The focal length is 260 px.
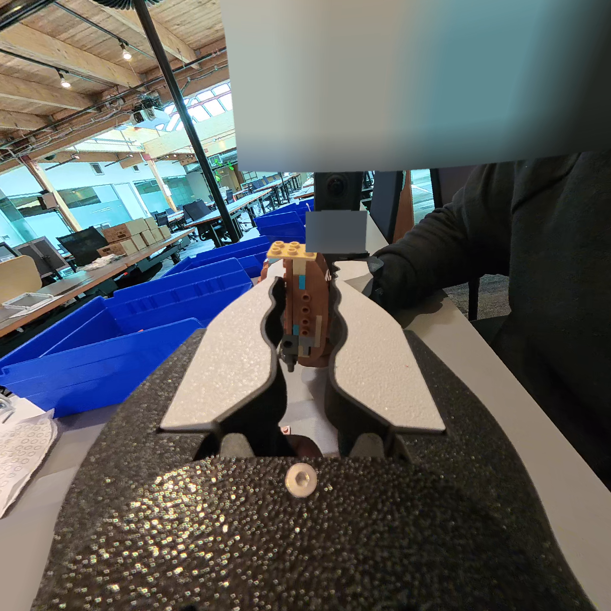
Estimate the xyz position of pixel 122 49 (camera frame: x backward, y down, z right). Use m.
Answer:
(-3.916, -3.916, -2.793)

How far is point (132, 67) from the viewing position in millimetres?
4516

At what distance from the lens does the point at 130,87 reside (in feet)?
15.010

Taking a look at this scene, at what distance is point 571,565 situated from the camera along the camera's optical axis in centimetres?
13.2

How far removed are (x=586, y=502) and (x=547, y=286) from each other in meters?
0.151

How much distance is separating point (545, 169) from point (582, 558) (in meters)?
0.268

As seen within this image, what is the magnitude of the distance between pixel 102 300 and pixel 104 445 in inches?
21.69

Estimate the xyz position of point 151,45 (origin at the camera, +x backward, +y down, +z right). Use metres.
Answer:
(-1.143, -1.158, -0.685)

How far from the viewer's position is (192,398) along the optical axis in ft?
0.222

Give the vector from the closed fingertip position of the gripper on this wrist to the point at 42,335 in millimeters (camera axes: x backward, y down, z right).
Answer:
(-234, 55, -386)

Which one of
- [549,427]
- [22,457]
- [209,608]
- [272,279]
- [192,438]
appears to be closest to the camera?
[209,608]

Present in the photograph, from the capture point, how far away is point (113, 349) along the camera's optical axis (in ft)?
0.961

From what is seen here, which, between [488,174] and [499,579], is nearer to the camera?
[499,579]

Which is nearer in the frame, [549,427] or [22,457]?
[549,427]

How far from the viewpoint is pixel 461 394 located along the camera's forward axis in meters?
0.070

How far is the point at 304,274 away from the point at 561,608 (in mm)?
117

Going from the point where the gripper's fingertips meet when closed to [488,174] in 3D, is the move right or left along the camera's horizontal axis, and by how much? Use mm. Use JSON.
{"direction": "right", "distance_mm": 212}

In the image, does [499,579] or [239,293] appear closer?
[499,579]

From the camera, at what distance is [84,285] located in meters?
1.703

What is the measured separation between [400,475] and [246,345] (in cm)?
5.5

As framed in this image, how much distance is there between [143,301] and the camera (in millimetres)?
491

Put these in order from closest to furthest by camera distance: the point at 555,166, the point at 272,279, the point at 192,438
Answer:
the point at 192,438 → the point at 272,279 → the point at 555,166

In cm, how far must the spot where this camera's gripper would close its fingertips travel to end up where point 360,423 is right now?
8.8

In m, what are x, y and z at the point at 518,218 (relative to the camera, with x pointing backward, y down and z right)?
(-0.247, -0.084, 0.205)

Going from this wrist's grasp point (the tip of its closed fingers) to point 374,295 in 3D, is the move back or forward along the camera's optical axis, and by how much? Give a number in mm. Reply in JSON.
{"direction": "forward", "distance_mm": 168}

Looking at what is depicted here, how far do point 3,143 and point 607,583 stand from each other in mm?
8420

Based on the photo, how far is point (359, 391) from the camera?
7.0 centimetres
